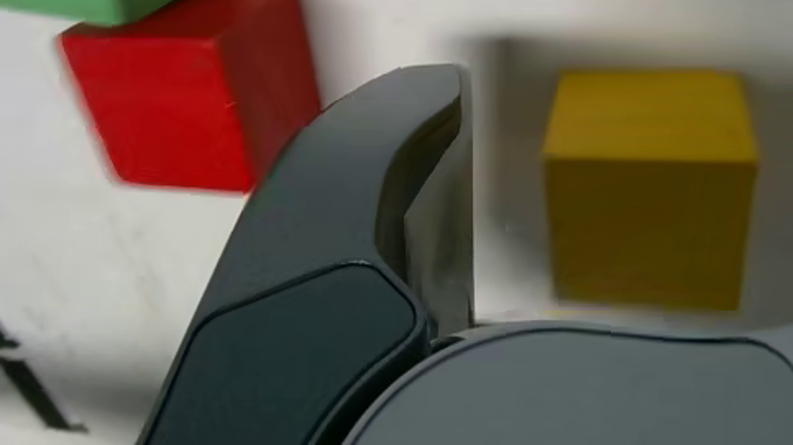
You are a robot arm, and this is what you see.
Prompt: What's the distance to the cube at 199,91 from the camera position (cm)?
Response: 14.1 cm.

Prompt: check: width of the cube at 199,91 < 4 cm?
Response: No.

